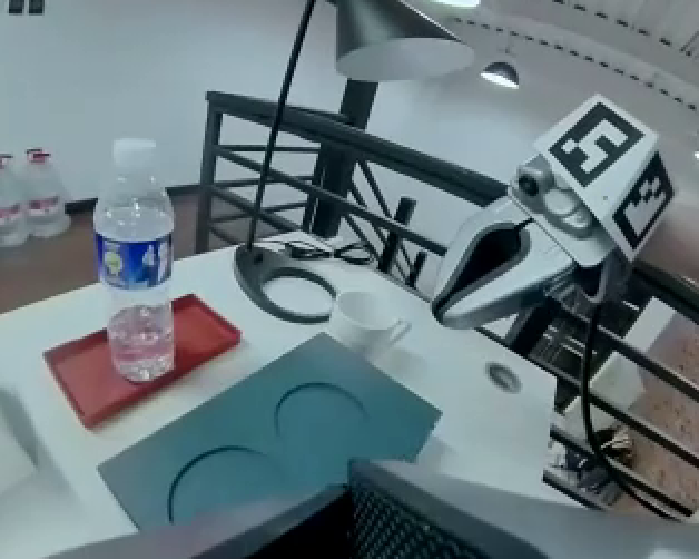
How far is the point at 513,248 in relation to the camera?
256 millimetres

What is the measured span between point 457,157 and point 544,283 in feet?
13.886

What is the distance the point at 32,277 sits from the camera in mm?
1338

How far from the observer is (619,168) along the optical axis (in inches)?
6.60

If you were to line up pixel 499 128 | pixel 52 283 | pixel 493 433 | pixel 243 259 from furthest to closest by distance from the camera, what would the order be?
1. pixel 499 128
2. pixel 52 283
3. pixel 243 259
4. pixel 493 433

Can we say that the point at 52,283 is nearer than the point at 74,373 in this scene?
No

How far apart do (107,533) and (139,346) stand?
162 mm

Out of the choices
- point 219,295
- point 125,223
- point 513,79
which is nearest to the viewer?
point 125,223

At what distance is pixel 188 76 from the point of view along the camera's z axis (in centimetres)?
205.8

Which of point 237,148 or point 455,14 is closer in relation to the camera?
point 237,148

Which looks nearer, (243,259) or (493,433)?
(493,433)

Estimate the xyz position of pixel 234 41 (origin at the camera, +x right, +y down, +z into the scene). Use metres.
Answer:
(-0.833, -1.780, 2.169)

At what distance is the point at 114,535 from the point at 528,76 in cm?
483.3

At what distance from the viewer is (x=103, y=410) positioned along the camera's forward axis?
250 millimetres

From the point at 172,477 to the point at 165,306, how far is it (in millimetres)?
156

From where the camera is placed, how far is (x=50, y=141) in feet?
5.053

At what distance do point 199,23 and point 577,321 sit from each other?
2.706 meters

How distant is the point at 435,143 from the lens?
4063 mm

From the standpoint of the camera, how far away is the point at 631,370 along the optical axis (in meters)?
3.246

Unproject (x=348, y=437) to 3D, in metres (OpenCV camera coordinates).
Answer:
(-0.001, 0.124, 0.248)

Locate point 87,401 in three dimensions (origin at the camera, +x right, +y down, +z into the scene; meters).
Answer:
(-0.250, 0.114, 0.260)

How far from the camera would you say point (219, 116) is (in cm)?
126.0

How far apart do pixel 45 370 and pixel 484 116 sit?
178.71 inches
